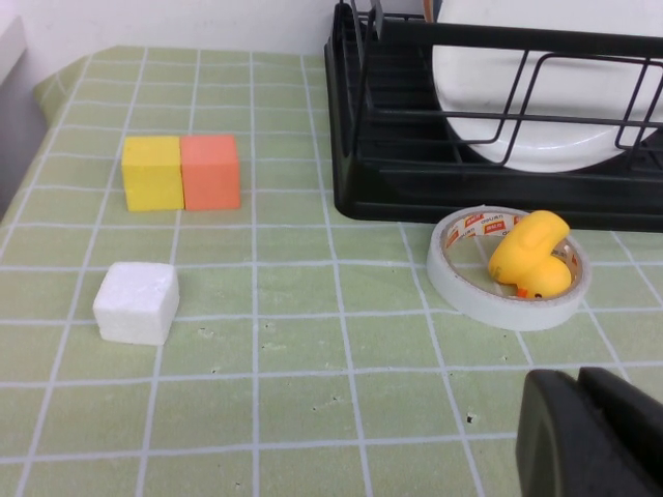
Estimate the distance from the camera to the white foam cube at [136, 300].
32.8 centimetres
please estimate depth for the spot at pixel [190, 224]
42.3 centimetres
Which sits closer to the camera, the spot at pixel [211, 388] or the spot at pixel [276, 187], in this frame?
the spot at pixel [211, 388]
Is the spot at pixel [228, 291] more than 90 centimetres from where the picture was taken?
no
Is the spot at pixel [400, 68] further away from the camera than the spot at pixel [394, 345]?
yes
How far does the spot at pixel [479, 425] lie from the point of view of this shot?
31.7 centimetres
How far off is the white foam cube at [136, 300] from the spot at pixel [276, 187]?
16.8 centimetres
